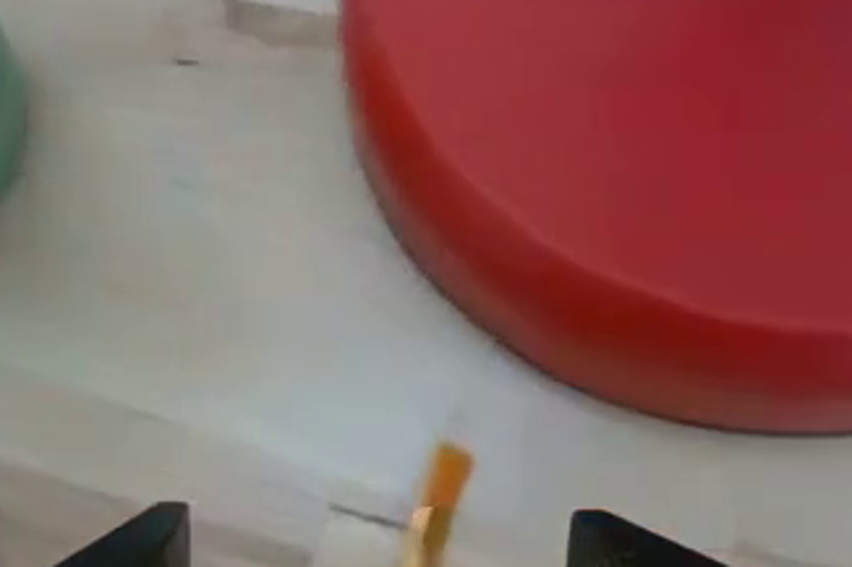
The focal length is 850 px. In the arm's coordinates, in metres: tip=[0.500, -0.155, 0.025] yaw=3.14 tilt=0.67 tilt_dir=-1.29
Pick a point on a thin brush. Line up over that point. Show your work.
Thin brush: at (450, 466)
Where the gripper would land: (415, 564)
Error right in the image ~ 0.007 m
Error up in the image ~ 0.016 m
Image right, in the arm's axes = (cos(yaw), sin(yaw)) = (cos(3.14), sin(3.14)) = (-1.000, 0.002)
Image up, in the arm's axes = (-sin(yaw), cos(yaw)) = (-0.002, -1.000)
Move = error right * image right + error up * image up = 0.007 * (-1.000, 0.002) + 0.016 * (-0.002, -1.000) = (-0.007, -0.016) m
Target = tip + move = (0.500, -0.155) + (-0.007, -0.016) = (0.493, -0.171) m
Distance to move = sqrt((-0.007)**2 + (-0.016)**2) = 0.017 m
Lined up before moving (within 0.02 m)? 0.017 < 0.02, so yes
